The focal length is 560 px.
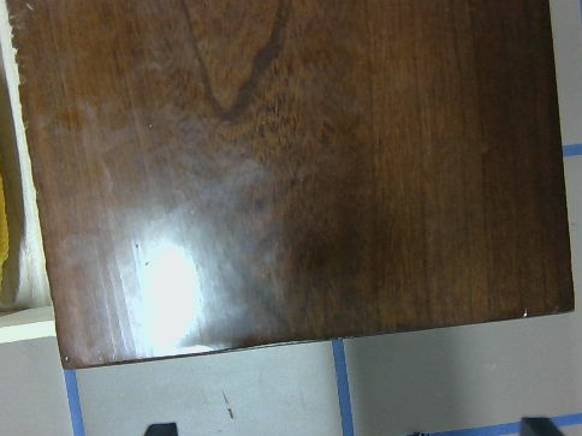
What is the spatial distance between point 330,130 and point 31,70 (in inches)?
4.76

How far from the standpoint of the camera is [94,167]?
0.757 ft

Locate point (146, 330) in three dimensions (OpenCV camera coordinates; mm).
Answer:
(-60, 47, 235)

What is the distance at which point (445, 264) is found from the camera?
0.23 m

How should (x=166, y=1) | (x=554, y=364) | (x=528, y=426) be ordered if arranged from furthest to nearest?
(x=554, y=364)
(x=166, y=1)
(x=528, y=426)

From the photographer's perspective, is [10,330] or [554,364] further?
[554,364]

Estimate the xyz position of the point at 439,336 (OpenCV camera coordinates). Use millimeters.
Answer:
(133, 107, 498)

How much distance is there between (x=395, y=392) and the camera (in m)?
0.51

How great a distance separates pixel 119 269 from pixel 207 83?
0.08 meters

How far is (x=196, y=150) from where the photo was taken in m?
0.23

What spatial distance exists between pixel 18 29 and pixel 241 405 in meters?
0.38

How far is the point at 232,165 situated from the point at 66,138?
6.8 centimetres

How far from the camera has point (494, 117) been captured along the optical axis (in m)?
0.22

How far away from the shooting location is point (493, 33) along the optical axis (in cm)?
21.7

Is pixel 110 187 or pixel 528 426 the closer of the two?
pixel 528 426

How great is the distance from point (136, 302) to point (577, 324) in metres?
0.42

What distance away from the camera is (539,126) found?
22.0 centimetres

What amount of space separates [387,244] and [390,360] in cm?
30.5

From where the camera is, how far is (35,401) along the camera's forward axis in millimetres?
522

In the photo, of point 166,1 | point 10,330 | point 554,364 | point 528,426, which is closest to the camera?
point 528,426

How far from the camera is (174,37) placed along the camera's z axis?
0.22 metres

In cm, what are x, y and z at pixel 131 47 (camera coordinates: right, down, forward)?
(-6.3, -6.7, 22.5)
